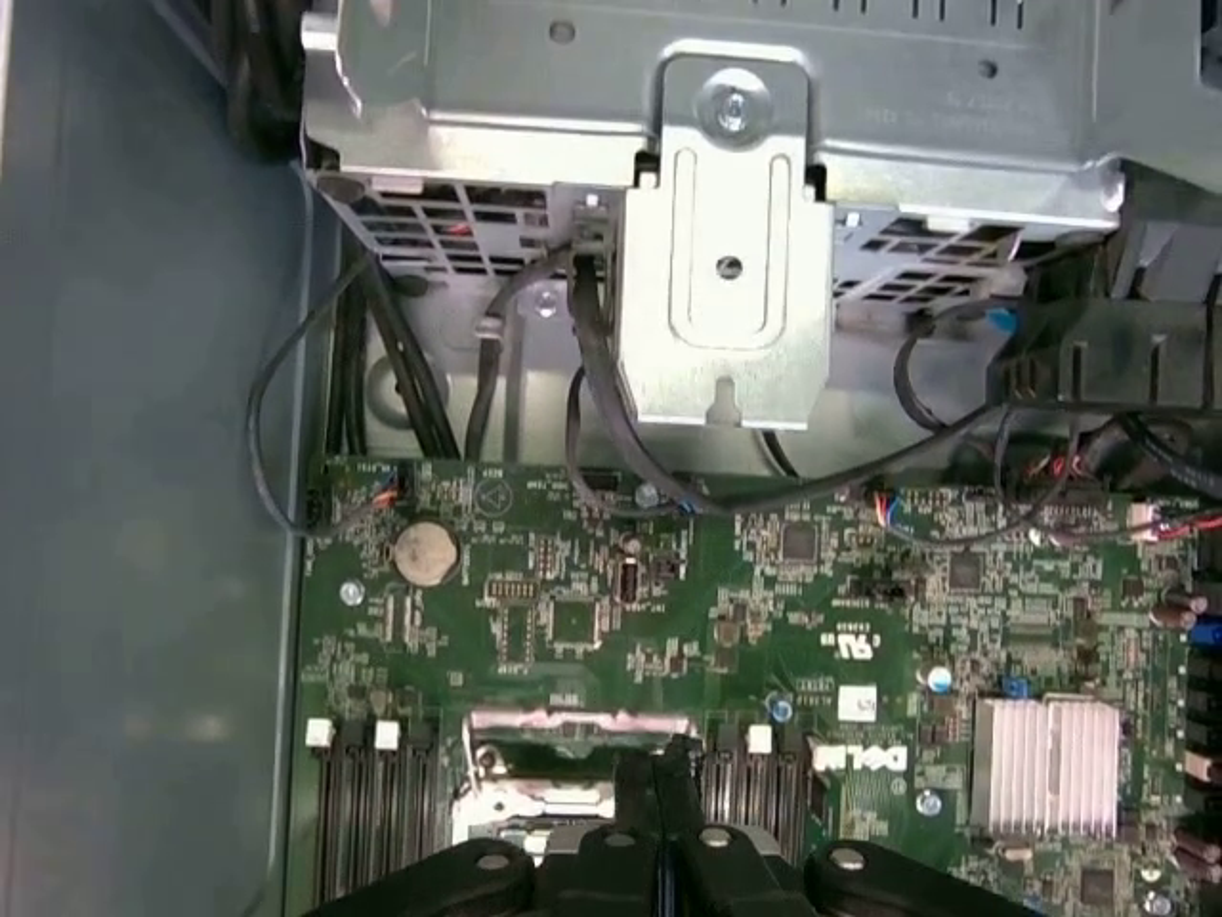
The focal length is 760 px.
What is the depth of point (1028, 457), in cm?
26.0
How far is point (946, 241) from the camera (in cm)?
19.7
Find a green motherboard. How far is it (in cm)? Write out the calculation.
Position in the image: (833, 658)
Endpoints: (299, 685), (1183, 687)
Size in pixels = √((1183 − 299)² + (687 − 685)²) = 884 px
Physical size ≈ 30.1 cm
Distance from the camera = focal length × physical size / size in pixels = 760 × 30.1 / 884 = 25.9 cm
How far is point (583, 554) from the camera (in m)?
0.250
